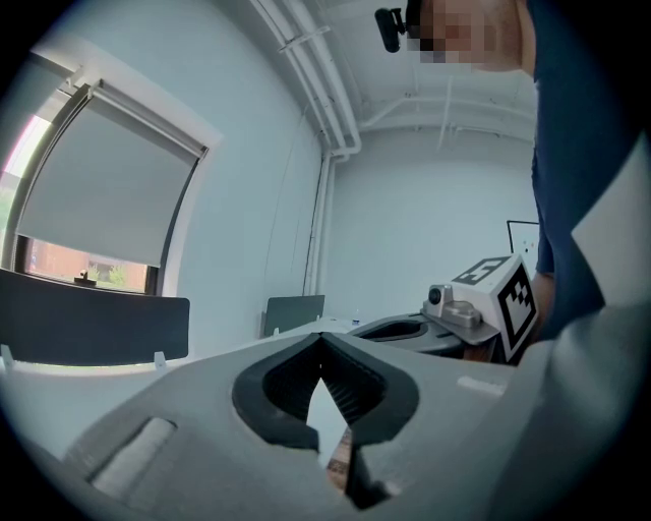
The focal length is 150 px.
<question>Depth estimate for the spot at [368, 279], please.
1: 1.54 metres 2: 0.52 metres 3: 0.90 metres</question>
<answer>1</answer>
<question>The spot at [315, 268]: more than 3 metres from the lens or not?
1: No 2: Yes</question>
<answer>1</answer>
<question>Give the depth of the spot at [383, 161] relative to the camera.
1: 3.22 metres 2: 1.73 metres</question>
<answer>2</answer>
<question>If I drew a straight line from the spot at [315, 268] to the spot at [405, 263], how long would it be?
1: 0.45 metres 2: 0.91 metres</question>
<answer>2</answer>
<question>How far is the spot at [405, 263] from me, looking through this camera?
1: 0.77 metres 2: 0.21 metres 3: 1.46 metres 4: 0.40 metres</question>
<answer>3</answer>
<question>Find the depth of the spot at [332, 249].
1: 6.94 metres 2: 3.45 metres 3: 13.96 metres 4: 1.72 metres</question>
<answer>4</answer>
